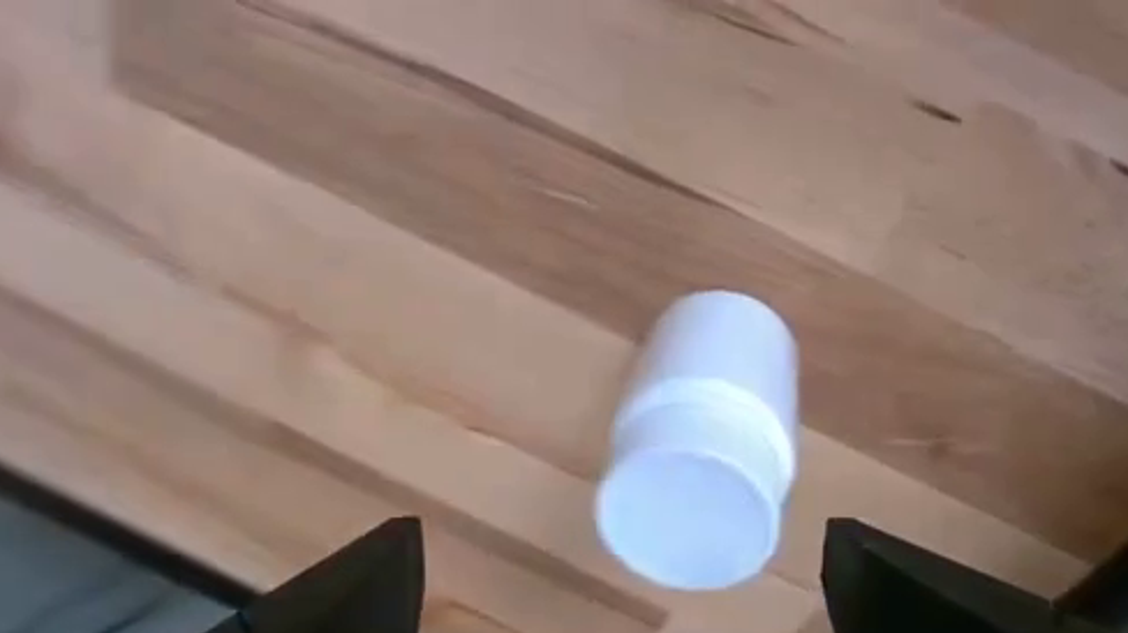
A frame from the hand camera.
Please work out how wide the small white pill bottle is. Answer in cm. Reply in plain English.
Approximately 3.7cm.

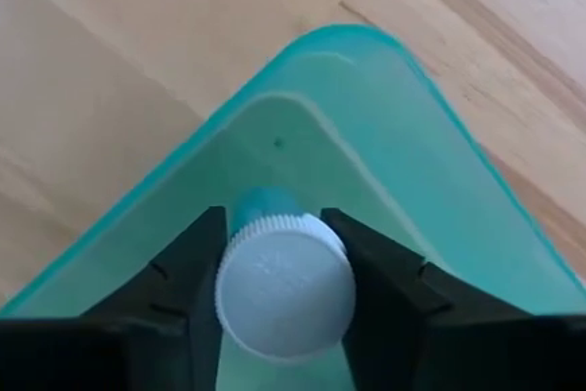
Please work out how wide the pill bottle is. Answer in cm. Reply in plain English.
Approximately 2.5cm.

